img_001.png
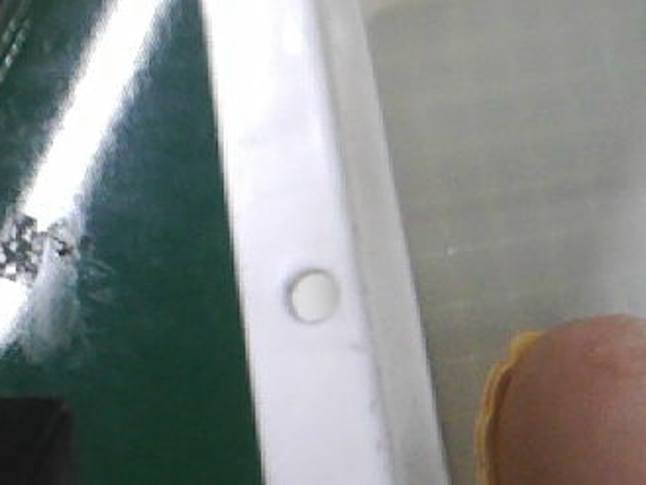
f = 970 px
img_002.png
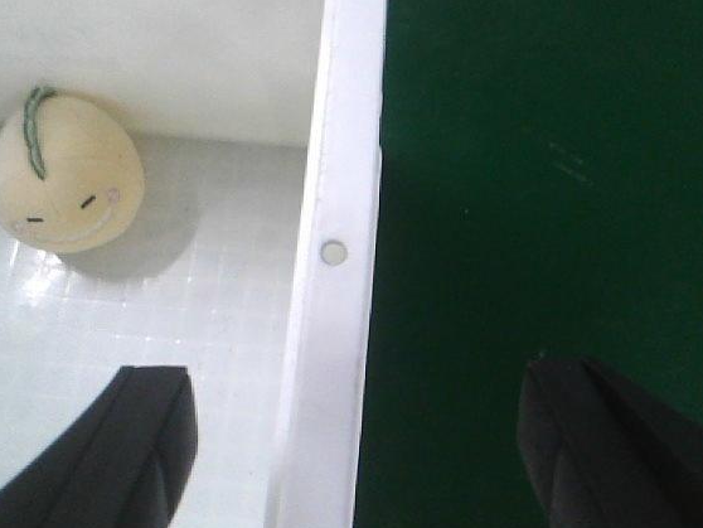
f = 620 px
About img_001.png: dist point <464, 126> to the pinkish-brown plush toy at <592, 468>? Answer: 5.8 in
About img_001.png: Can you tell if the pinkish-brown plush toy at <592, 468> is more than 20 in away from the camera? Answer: No
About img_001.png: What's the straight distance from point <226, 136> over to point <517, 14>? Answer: 9.5 in
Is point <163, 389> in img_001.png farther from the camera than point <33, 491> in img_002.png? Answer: Yes
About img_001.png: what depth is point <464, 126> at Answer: 13.3 in
